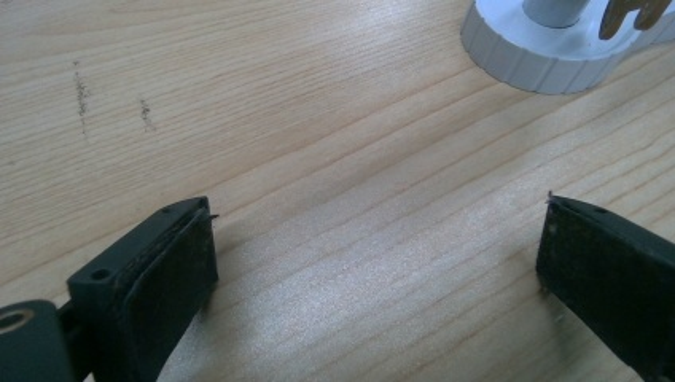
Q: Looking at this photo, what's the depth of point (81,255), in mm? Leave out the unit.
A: 99
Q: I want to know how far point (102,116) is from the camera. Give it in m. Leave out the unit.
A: 0.122
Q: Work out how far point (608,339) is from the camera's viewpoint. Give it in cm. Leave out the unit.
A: 6.9
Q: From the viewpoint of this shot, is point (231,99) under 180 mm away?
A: Yes.
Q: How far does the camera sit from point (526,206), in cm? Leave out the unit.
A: 10.4
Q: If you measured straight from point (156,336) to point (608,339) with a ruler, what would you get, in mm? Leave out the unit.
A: 87
